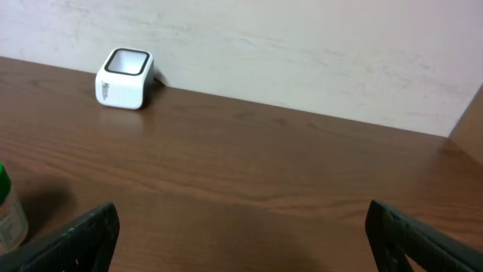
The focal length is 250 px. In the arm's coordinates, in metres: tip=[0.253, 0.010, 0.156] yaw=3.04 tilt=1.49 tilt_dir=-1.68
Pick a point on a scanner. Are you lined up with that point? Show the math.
Scanner: pixel (124, 78)
Spot straight below the gripper: below the picture
Gap right in the picture ≈ -0.208 m
Gap up in the picture ≈ 0.380 m
Picture right, in the arm's axes = (cos(yaw), sin(yaw)) = (cos(3.04), sin(3.04)) = (-0.995, 0.101)
Picture up, in the arm's axes = (-sin(yaw), cos(yaw)) = (-0.101, -0.995)
Move = gap right × picture right + gap up × picture up = -0.208 × (-0.995, 0.101) + 0.380 × (-0.101, -0.995) = (0.169, -0.399) m
Goal = tip + move = (0.253, 0.010) + (0.169, -0.399) = (0.422, -0.389) m
Length of the move = √(0.169² + (-0.399)²) = 0.433 m
Lined up (within 0.02 m)? 0.433 ≥ 0.02, so no
